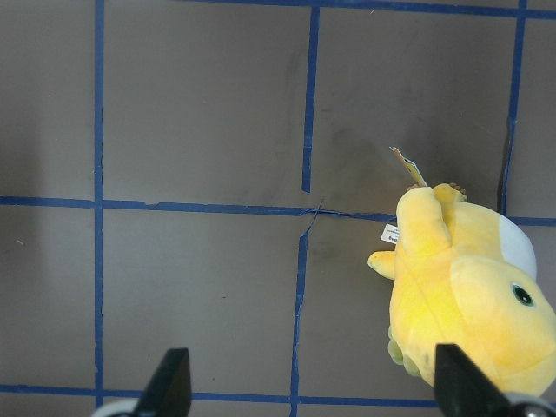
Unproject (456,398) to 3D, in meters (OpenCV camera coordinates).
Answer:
(0.056, 0.060, 0.127)

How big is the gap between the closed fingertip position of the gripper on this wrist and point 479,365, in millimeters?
184

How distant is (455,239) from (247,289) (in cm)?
24.8

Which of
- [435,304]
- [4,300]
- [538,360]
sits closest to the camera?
[538,360]

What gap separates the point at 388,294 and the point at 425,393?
13.7 cm

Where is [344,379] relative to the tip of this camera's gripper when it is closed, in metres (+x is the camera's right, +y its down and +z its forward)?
(0.068, 0.151, 0.336)

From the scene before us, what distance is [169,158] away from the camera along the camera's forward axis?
1.537 ft

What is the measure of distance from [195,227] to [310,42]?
0.251 m

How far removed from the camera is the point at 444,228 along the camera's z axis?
344mm

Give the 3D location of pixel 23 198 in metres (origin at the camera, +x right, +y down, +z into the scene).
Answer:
(-0.300, -0.013, 0.473)

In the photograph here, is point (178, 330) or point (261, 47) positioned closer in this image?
point (261, 47)

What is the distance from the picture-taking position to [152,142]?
467mm

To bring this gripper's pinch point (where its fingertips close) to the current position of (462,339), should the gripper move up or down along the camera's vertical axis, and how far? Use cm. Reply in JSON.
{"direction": "down", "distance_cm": 3.5}

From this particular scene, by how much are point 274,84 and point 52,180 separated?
0.282m

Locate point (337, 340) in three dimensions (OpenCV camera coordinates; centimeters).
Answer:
(7.1, 16.0, 49.2)

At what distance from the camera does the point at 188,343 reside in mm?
492

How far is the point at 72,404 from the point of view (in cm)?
50.0

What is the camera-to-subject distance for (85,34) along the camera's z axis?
45.3 centimetres

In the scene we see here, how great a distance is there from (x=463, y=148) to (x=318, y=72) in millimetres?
190

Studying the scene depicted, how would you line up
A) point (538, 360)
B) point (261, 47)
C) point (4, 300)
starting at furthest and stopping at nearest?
point (4, 300)
point (261, 47)
point (538, 360)

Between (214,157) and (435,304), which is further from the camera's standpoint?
(214,157)

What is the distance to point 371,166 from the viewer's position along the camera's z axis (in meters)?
0.470

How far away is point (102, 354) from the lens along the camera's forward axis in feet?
1.618

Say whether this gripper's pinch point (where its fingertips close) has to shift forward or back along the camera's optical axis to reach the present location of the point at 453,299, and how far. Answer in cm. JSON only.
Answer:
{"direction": "forward", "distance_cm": 13.9}

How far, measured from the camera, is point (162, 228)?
477mm

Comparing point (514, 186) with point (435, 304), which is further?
point (514, 186)

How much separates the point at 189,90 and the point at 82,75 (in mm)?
124
